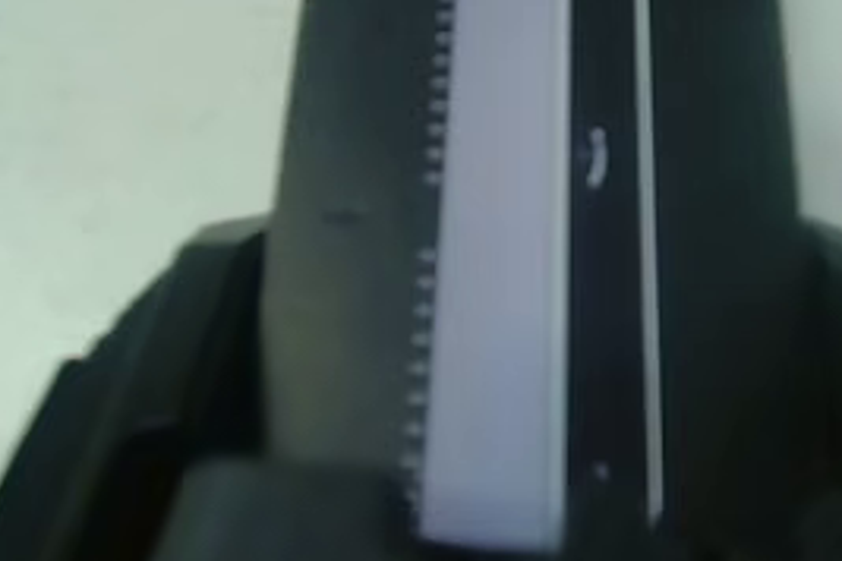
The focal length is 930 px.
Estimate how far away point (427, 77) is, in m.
0.104
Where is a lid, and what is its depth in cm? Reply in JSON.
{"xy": [543, 165], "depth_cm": 10.0}
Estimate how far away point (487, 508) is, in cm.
8.6
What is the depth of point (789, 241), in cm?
10.0
